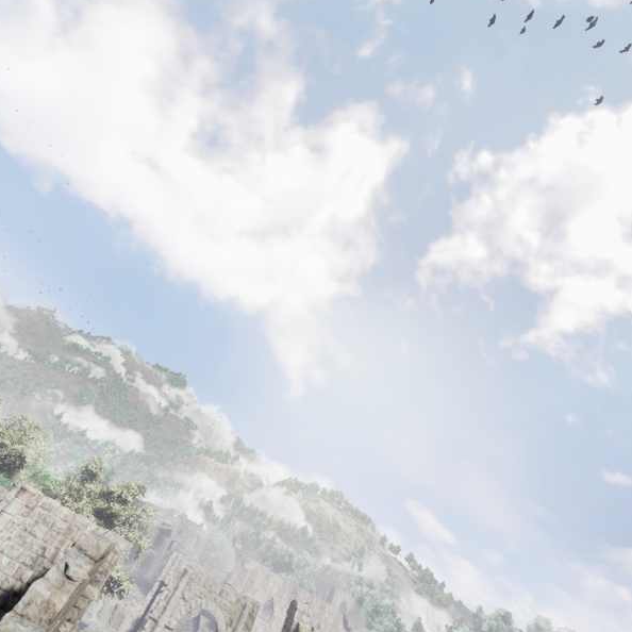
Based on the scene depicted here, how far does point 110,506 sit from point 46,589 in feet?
59.7

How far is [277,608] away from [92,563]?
2348 inches

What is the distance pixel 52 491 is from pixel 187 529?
50.2m

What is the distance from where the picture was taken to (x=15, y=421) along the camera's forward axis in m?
23.7

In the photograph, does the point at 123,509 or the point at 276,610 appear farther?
the point at 276,610

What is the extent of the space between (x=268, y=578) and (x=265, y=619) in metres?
26.4

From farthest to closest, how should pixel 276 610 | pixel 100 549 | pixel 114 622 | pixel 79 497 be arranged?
pixel 276 610 → pixel 114 622 → pixel 79 497 → pixel 100 549

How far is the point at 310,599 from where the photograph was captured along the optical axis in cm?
5566

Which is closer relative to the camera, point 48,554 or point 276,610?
point 48,554

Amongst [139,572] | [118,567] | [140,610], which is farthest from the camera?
[139,572]

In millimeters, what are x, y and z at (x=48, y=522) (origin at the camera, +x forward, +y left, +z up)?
(16145, 12564, -9650)

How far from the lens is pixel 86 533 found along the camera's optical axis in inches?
357

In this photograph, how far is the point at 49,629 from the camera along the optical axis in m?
7.90

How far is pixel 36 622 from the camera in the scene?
6.67 meters

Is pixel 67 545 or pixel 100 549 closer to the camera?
pixel 100 549

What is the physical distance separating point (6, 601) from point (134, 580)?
173ft

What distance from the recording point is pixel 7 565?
49.2ft

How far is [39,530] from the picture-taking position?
15.9 metres

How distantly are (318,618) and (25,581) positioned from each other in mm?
55163

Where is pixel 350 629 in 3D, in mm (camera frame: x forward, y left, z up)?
(54893, -5431, -49446)

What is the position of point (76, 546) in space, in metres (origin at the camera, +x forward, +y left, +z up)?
(8.87, 6.18, -5.89)

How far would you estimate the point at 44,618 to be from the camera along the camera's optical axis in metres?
6.84

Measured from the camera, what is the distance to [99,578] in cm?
1212
